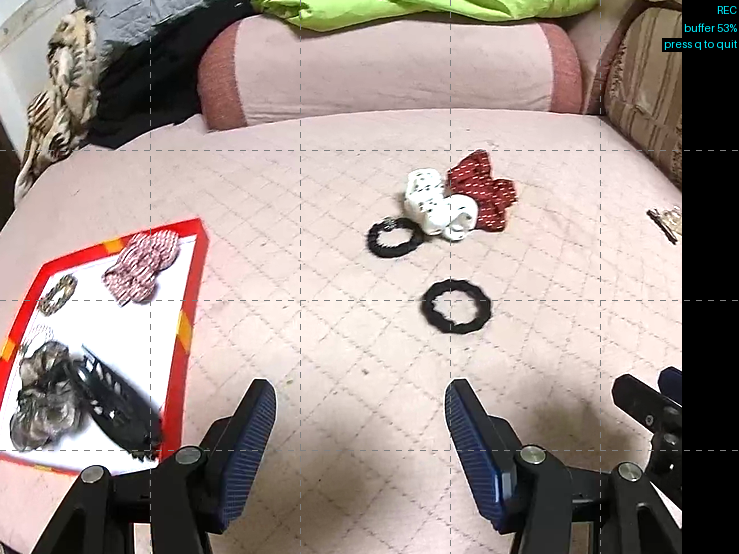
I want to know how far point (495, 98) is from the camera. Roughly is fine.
~575 millimeters
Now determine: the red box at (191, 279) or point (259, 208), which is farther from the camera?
point (259, 208)
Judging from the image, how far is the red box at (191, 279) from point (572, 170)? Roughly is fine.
~505 millimeters
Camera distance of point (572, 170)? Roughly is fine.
~404 millimeters
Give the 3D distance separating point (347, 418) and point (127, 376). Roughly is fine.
~193 millimeters
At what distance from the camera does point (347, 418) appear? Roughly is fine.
~223 millimeters
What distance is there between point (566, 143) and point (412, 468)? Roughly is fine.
~551 millimeters
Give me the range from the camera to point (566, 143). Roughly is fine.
~463 millimeters
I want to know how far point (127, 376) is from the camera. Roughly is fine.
~252 millimeters
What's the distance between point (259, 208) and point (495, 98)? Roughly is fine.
~513 millimeters
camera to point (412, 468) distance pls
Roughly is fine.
~194 millimeters
